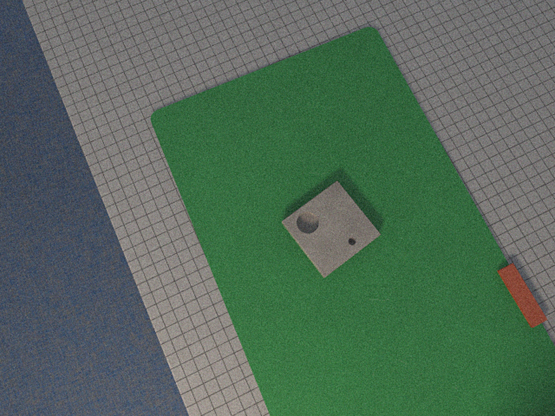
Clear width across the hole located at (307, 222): 3 cm
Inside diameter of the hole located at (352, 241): 1 cm
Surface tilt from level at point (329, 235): 0 deg
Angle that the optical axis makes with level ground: 77 deg
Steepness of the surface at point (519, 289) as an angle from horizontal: 0 deg
